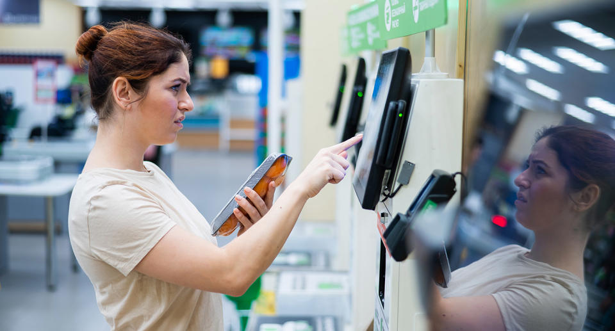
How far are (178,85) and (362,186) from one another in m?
0.52

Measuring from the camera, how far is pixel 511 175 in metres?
1.15

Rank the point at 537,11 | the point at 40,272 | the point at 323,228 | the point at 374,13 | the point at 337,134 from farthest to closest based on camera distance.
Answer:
the point at 40,272, the point at 323,228, the point at 337,134, the point at 374,13, the point at 537,11

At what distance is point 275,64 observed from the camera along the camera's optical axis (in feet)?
16.0

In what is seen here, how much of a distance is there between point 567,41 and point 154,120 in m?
0.94

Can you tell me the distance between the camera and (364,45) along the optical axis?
2373 millimetres

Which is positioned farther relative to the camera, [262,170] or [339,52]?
[339,52]

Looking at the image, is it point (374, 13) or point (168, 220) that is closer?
point (168, 220)

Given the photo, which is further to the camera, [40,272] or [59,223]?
[59,223]

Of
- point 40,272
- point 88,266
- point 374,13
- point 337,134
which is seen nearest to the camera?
point 88,266

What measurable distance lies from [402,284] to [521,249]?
0.98ft

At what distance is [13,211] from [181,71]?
6007 mm

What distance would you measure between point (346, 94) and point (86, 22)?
48.7 feet

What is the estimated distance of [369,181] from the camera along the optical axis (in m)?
1.27

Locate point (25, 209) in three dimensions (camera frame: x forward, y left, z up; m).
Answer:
(6.57, 3.21, -0.50)

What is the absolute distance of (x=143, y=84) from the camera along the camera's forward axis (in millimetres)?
1400

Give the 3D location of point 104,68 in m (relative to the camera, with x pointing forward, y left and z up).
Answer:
(1.43, 0.50, 0.24)

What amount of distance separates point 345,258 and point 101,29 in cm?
206

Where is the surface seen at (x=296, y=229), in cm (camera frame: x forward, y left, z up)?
(411, 8, -46)

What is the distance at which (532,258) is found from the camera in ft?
3.45

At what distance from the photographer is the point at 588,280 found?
0.90 metres

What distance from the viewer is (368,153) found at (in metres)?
1.35

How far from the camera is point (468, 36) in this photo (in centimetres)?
156
